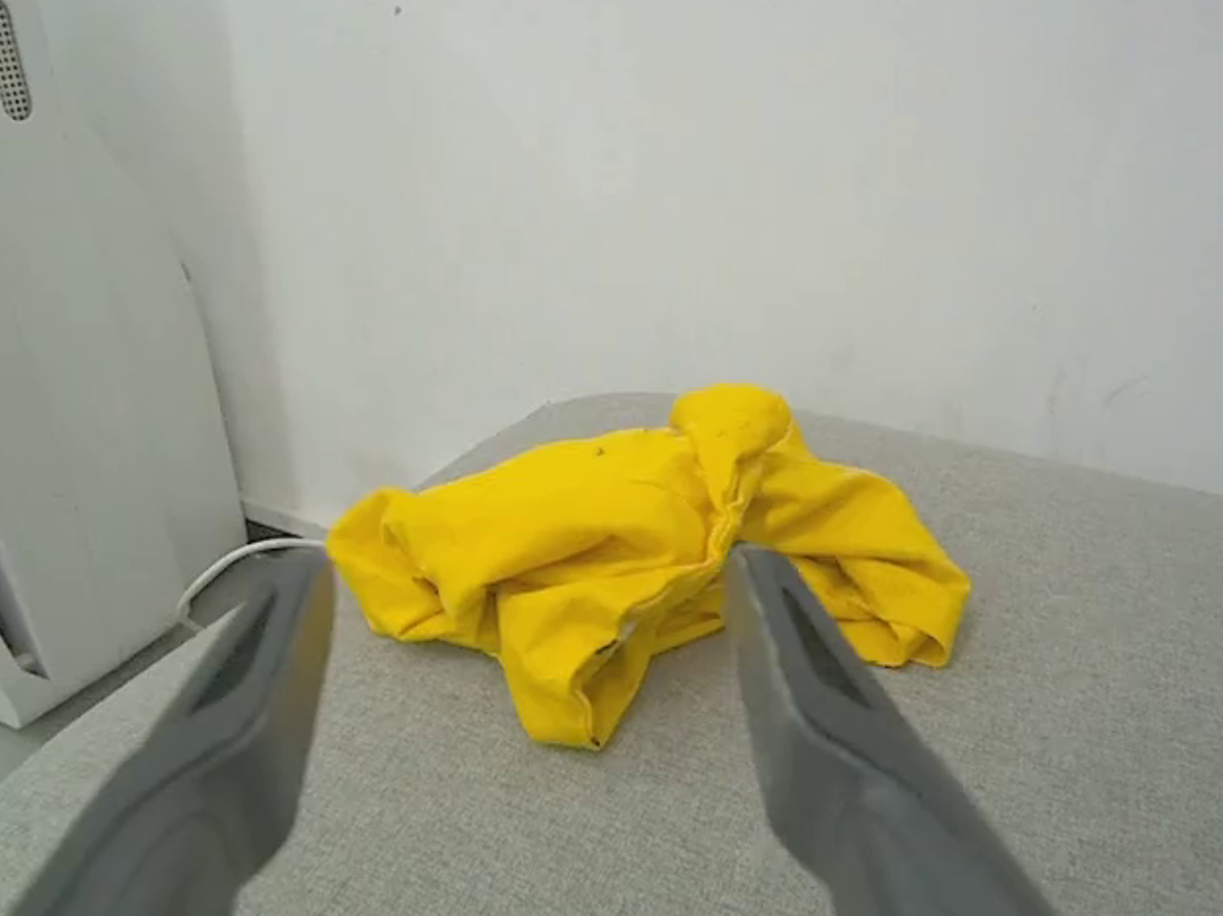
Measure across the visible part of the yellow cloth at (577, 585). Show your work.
Physical size ≈ 19.9 cm
Edge pixels: (383, 632), (909, 506)
Apparent size = √((909 - 383)² + (632 - 506)²) = 541 px
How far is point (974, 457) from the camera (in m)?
0.496
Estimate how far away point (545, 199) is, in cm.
79.3
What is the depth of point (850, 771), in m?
0.076
